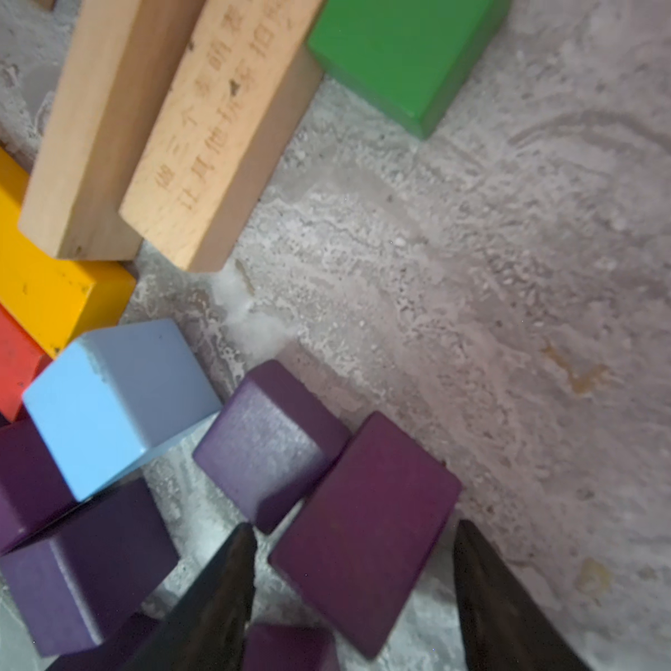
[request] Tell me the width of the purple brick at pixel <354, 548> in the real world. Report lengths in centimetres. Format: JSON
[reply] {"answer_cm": 2.9}
